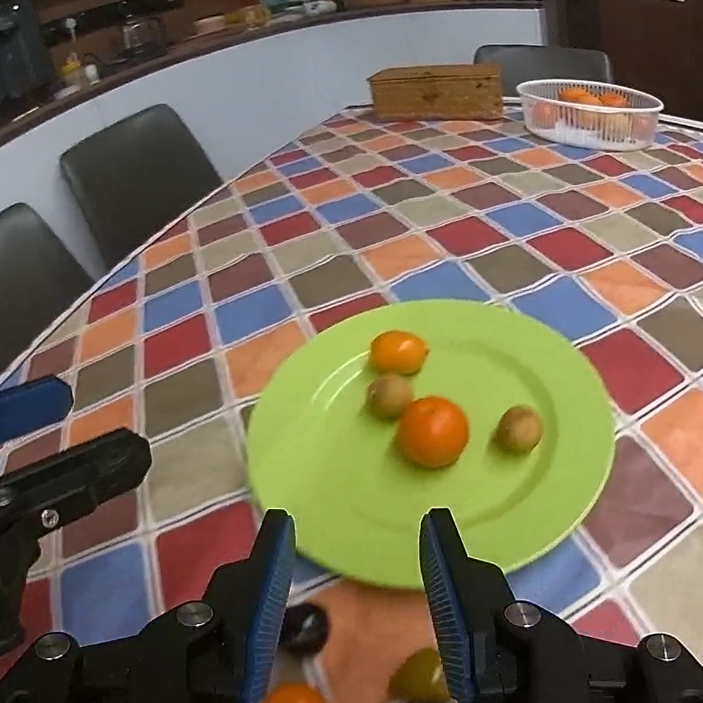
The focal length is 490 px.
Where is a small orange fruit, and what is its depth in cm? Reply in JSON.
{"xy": [430, 433], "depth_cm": 25.7}
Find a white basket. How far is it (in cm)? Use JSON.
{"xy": [596, 128], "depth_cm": 62.5}
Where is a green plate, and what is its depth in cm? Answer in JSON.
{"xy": [325, 462], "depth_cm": 28.7}
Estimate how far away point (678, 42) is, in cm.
136.6
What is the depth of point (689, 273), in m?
0.371
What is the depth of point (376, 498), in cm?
26.5
